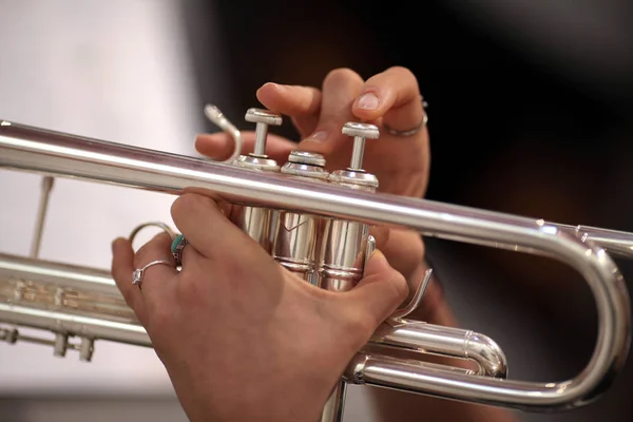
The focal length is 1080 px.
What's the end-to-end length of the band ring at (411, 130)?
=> close to 2.2 cm
